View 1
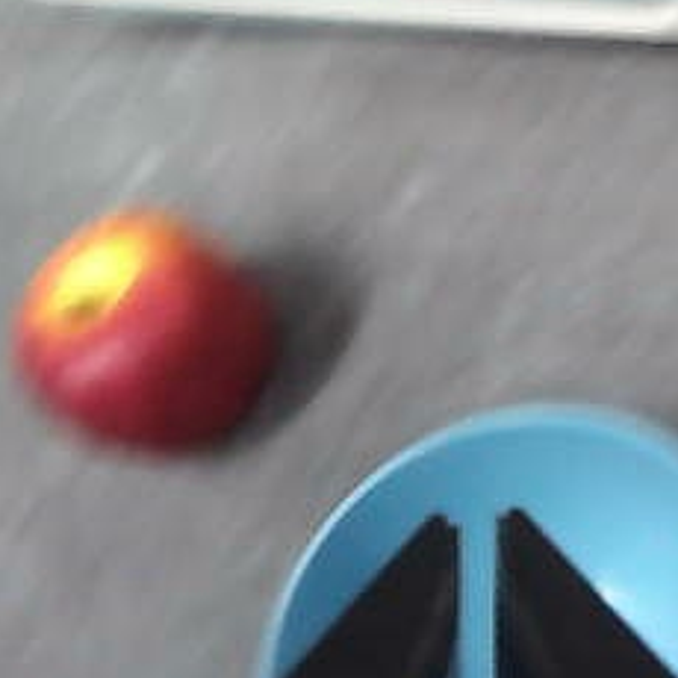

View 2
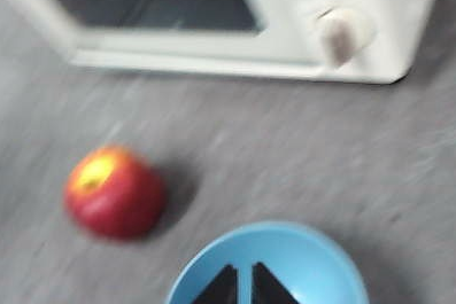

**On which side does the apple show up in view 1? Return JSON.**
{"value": "left"}

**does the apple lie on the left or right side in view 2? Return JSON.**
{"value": "left"}

